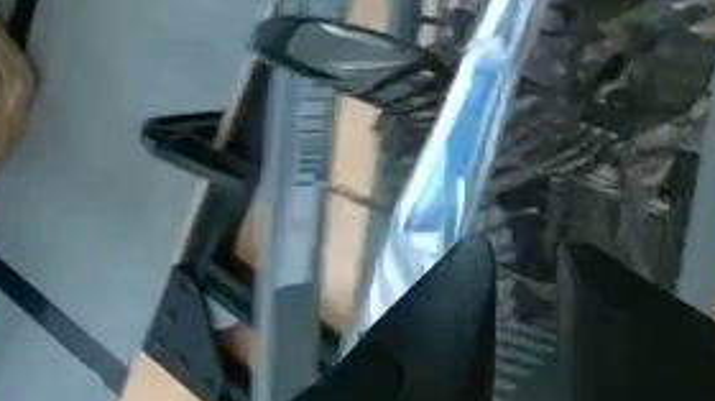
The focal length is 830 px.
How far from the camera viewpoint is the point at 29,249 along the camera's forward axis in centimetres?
182.3

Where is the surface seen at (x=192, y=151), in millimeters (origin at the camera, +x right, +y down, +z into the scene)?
(-92, -28, 472)

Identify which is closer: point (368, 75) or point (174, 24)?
point (368, 75)

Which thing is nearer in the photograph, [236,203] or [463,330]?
[463,330]

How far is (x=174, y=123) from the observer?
489 mm

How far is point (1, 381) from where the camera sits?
1.942 meters

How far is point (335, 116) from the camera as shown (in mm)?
202

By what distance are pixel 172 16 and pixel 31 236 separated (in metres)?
0.611

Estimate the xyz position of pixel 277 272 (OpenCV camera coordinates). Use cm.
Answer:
(-1.9, 1.7, 20.8)

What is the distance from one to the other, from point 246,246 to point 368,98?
28.8 centimetres

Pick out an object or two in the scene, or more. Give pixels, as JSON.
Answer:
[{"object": "knife", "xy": [471, 126]}]

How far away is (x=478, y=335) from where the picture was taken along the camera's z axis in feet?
0.265

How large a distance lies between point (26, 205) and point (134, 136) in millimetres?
363

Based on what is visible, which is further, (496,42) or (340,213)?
(340,213)

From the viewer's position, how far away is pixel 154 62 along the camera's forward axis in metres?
1.560

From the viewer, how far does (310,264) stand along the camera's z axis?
208mm

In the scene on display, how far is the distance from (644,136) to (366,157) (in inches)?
3.07

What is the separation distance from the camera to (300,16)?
196 millimetres
